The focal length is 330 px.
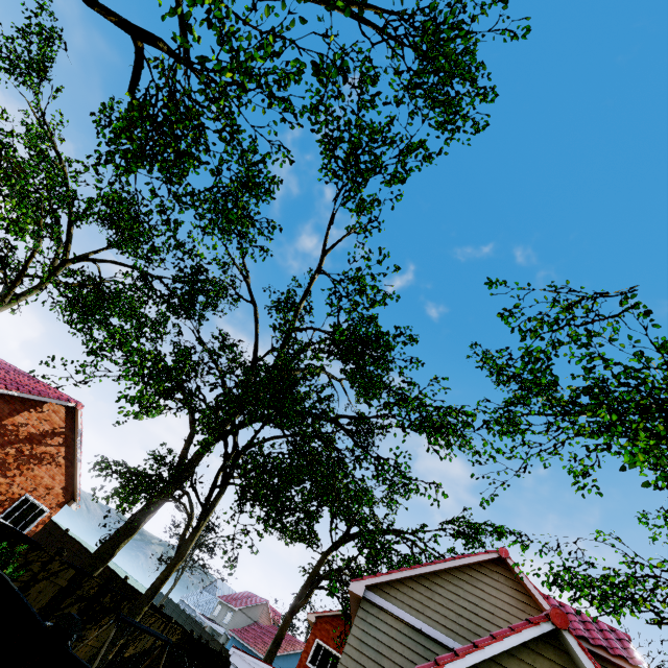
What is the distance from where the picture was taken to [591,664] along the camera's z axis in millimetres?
6191

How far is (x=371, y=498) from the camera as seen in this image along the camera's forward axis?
16.6 meters

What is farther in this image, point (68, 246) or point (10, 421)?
point (68, 246)

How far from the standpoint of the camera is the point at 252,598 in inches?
2228

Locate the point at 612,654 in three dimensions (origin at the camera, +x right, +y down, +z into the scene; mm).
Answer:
(8491, 9797, 10195)

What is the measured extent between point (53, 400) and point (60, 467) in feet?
13.8

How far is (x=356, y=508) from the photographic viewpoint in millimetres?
22938

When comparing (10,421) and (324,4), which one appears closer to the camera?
(324,4)

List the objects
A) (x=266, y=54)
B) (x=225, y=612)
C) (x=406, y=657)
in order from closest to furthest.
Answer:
(x=266, y=54) < (x=406, y=657) < (x=225, y=612)

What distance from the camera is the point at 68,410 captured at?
58.0ft

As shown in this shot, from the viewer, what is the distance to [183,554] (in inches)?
519

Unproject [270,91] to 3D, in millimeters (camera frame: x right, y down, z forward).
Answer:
(-1112, -4274, 5883)

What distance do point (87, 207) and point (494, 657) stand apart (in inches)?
1239

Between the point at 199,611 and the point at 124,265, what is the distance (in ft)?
211

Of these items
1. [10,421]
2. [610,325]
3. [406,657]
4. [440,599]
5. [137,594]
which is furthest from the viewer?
[137,594]

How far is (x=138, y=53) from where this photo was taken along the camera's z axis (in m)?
5.61

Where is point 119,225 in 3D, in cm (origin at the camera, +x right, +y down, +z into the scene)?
(-2153, -1085, 3353)

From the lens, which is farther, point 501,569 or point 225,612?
point 225,612

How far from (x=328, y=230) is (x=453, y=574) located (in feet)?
53.0

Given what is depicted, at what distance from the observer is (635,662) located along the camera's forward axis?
10.0 metres

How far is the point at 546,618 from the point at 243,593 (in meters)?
69.8

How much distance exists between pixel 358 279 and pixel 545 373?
10629mm

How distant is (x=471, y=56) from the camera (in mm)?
7168
